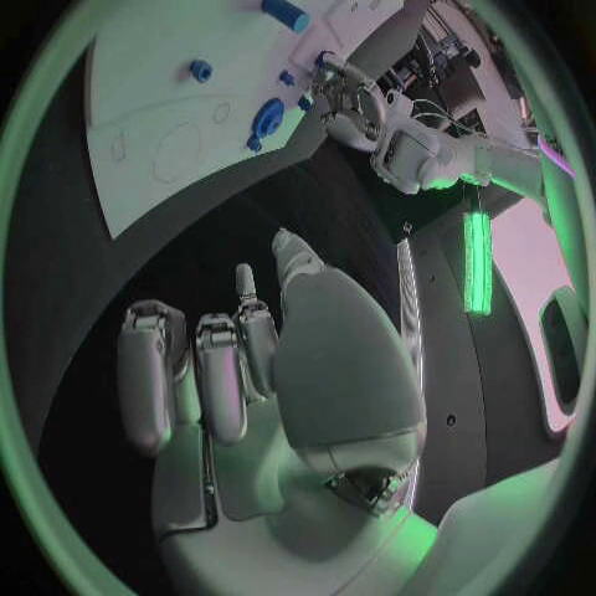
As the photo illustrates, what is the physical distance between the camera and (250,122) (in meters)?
0.189

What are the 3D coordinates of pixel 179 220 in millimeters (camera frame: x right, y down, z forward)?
(-197, -108, 238)

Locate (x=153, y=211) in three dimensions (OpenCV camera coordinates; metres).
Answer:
(-0.187, -0.093, 0.165)

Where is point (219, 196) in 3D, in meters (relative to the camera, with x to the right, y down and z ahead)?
(-0.157, -0.173, 0.309)

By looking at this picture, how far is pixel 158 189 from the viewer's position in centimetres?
14.0

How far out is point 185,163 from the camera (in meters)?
0.151

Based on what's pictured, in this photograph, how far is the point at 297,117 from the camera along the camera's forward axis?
281mm

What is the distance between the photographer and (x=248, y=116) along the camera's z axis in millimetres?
175

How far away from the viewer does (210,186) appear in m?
0.254

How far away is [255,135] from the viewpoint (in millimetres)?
216

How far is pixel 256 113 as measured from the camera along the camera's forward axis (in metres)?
0.183

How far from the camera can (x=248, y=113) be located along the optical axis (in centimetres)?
17.2
